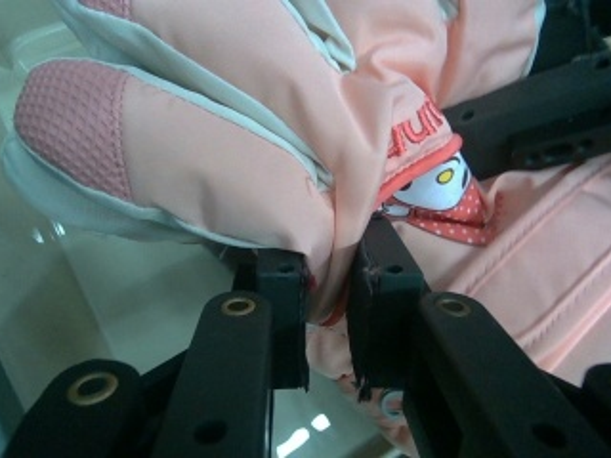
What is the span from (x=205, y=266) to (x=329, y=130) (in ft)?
0.365

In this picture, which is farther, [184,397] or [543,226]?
[543,226]

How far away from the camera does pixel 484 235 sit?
8.7 centimetres

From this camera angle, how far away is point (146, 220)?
7.6 cm

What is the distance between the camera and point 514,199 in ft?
0.295

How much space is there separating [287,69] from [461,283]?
52 millimetres

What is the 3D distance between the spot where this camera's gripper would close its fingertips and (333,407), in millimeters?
91

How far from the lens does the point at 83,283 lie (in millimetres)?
158

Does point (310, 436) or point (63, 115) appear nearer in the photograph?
point (63, 115)

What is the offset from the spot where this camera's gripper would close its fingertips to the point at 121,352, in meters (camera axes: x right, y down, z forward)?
(-0.075, 0.040, 0.043)

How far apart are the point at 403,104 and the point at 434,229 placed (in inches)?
1.05

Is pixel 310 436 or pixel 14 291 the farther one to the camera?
pixel 310 436

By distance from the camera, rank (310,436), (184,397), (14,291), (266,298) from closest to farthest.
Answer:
(184,397), (266,298), (14,291), (310,436)

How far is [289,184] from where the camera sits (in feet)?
0.259

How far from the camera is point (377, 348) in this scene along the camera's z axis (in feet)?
0.247

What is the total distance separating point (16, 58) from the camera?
169mm

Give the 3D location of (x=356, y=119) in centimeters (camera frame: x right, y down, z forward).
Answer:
(0.9, -2.1, 7.9)

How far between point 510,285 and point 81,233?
0.502 ft

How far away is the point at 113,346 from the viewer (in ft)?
0.513

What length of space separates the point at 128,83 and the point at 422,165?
0.056 meters

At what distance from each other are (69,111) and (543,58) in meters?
0.109

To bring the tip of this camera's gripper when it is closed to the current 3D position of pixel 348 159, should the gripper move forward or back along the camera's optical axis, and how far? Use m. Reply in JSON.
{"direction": "back", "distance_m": 0.034}

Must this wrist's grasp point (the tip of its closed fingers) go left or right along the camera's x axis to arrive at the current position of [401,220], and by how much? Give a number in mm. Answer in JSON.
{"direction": "right", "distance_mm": 18}

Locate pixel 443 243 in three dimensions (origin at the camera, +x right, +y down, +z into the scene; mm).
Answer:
(29, 3, 88)

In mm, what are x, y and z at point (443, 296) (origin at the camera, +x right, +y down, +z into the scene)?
(23, 11, 70)

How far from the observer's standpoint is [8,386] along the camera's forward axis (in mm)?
82

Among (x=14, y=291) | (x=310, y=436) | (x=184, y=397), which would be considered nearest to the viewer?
(x=184, y=397)
